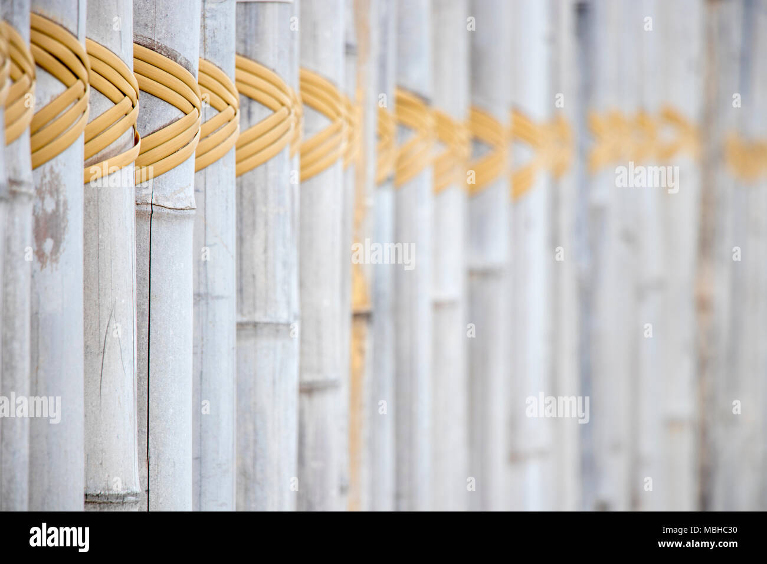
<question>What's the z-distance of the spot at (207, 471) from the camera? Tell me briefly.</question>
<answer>Somewhere near 120.2 centimetres.</answer>
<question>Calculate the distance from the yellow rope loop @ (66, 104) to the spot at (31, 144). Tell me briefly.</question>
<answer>It comes to 4.0 centimetres.</answer>
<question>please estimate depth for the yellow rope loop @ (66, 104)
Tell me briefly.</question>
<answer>Close to 98.5 centimetres.</answer>
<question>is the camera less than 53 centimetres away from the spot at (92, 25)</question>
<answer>no</answer>
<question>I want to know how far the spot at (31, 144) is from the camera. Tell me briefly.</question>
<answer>I'd estimate 97.9 centimetres.</answer>
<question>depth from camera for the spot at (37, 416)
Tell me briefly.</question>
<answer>It's about 99.3 centimetres away.</answer>
